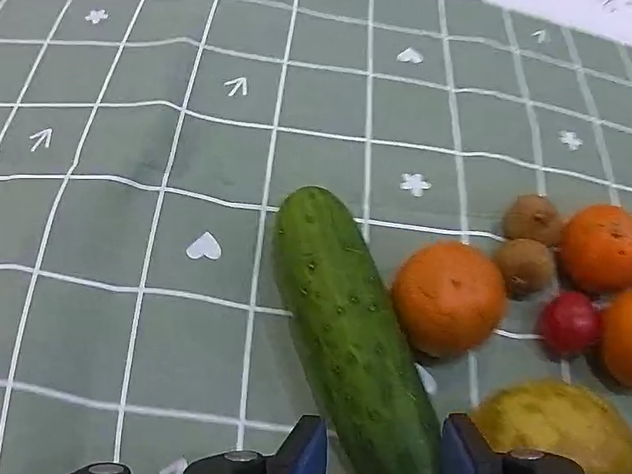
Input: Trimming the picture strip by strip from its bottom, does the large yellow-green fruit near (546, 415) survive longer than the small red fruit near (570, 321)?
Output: no
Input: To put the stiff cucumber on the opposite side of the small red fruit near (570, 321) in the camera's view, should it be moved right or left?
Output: right
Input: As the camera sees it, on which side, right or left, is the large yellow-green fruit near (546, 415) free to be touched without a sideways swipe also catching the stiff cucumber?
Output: right
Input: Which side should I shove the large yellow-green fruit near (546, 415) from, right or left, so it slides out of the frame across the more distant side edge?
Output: right
